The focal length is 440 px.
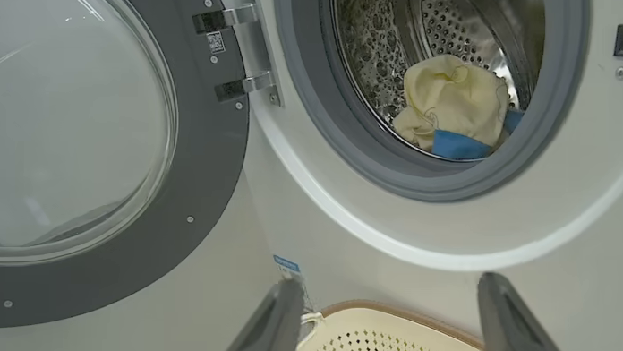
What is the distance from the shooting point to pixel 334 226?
57.8 centimetres

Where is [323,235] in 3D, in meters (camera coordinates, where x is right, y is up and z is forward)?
(0.016, -0.082, 0.603)

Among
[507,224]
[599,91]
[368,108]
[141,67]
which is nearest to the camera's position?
[599,91]

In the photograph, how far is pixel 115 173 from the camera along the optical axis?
48.5 centimetres

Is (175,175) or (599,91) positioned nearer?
(599,91)

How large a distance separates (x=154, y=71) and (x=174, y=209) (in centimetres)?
15.2

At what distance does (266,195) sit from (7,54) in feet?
1.11

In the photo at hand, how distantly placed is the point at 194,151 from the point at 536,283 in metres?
0.39

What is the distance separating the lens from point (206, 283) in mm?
944

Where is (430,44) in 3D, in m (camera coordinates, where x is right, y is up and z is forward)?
(0.189, 0.209, 0.711)

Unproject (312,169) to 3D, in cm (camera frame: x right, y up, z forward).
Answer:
(0.2, 0.6, 58.5)

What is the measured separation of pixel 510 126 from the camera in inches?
19.28

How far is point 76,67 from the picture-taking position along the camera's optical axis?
44.0 centimetres

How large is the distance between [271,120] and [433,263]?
275 millimetres

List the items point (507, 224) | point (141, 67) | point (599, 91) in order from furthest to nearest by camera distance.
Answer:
point (141, 67) > point (507, 224) > point (599, 91)

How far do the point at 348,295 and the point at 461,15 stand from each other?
45.8cm

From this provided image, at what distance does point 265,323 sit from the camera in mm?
88

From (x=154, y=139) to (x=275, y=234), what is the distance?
0.851ft

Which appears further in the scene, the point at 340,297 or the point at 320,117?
the point at 340,297

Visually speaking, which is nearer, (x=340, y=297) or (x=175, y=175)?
(x=175, y=175)

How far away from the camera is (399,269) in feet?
1.72

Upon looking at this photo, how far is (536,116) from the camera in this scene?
0.34 metres

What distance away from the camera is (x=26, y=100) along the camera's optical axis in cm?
42.5
